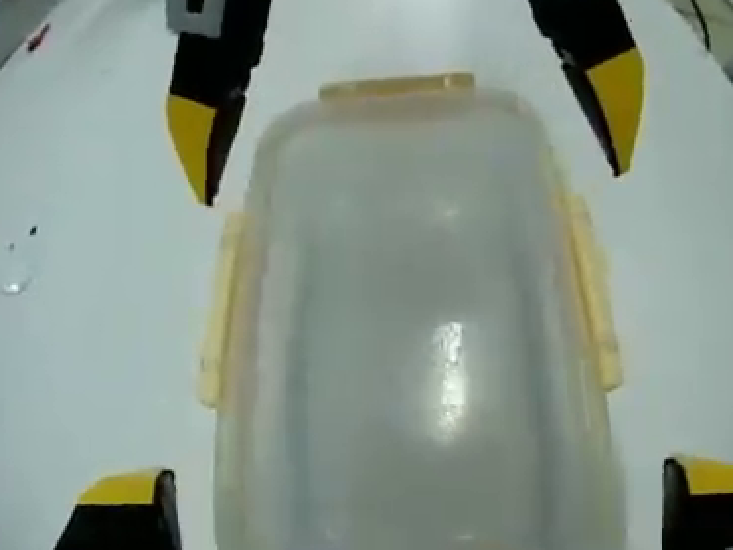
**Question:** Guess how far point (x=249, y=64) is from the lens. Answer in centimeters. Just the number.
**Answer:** 13

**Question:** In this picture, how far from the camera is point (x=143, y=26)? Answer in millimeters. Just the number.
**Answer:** 403

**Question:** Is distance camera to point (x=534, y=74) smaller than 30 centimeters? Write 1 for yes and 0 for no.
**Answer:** 1

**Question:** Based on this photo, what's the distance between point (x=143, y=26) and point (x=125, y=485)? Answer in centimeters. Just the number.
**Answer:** 53

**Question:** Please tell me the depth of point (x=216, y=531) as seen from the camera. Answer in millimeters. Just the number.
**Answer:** 158

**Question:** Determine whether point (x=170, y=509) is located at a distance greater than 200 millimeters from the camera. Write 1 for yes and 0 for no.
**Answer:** 0

